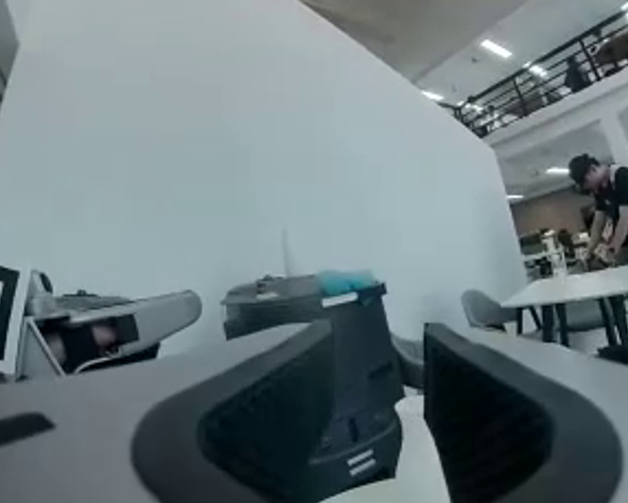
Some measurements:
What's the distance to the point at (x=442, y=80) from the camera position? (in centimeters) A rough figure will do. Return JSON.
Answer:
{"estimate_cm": 586}
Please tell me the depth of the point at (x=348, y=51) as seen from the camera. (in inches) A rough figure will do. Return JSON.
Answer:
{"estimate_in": 89}
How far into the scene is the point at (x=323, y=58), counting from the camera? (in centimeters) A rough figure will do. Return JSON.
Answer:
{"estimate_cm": 214}
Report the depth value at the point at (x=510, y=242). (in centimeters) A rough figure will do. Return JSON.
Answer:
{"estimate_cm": 292}
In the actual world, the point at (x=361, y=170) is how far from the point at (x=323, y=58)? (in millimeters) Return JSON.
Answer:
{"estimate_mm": 897}
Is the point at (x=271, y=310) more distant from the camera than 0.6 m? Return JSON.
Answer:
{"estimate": true}
